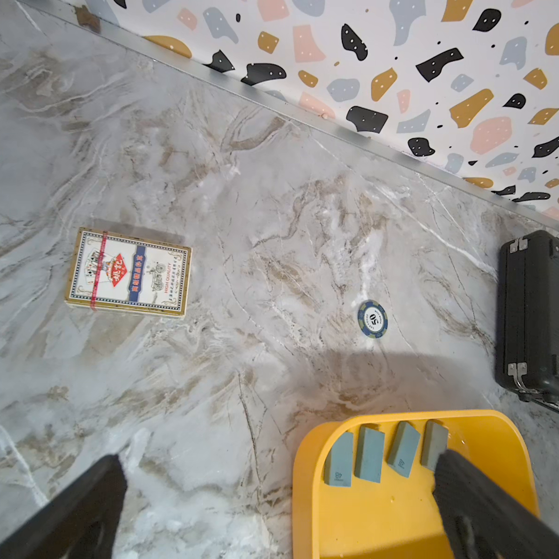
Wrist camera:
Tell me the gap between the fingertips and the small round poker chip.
280 millimetres
